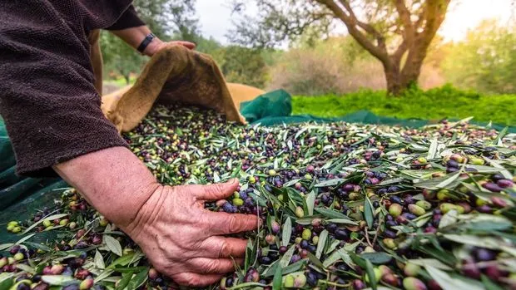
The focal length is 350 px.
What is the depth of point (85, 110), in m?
0.713
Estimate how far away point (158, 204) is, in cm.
71.3
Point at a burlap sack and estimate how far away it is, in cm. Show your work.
Position in the image: (171, 86)
Endpoints: (103, 101), (223, 76)
Size in the image = sqrt((223 - 103)^2 + (101 - 76)^2) = 123 px
Actual size ≈ 50.0 cm
Distance = focal length * actual size / size in the image = 350 * 50.0 / 123 = 142.3 cm
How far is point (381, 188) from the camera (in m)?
0.740
